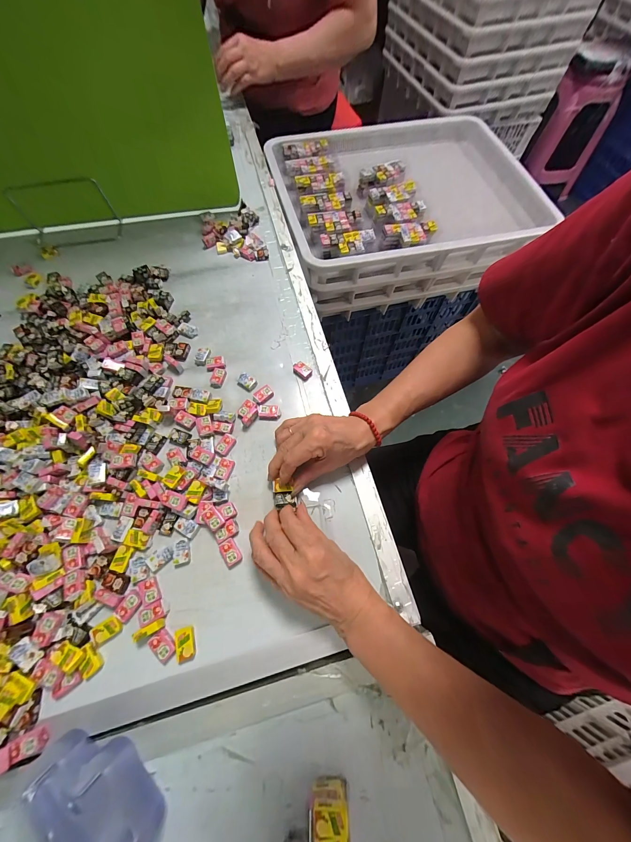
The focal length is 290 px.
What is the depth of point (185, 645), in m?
0.282
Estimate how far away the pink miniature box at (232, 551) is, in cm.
32.5
